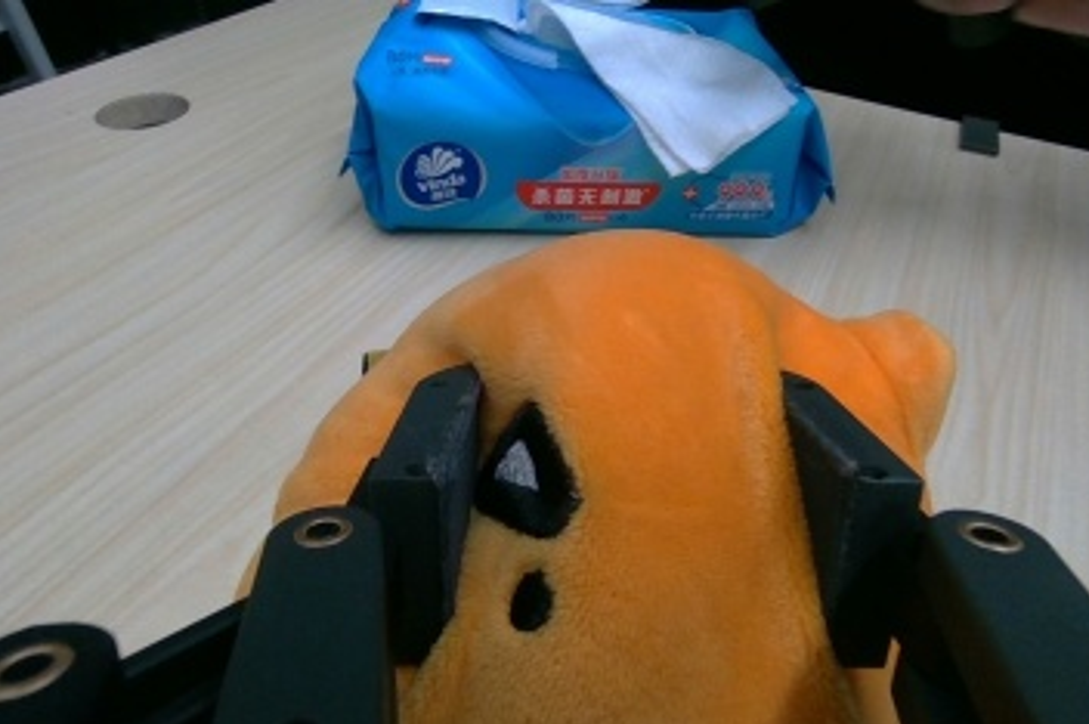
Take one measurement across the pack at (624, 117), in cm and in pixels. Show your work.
Actual size: about 19.2 cm
Edges: (355, 113), (822, 121)
Size in pixels = sqrt((822 - 355)^2 + (121 - 113)^2) = 467 px
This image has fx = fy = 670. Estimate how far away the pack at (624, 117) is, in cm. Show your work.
Distance = focal length * actual size / size in pixels = 670 * 19.2 / 467 = 27.5 cm
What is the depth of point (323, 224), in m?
0.306
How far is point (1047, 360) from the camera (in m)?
0.259
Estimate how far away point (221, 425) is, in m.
0.221
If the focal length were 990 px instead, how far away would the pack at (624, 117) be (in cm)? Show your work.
Distance = focal length * actual size / size in pixels = 990 * 19.2 / 467 = 40.7 cm
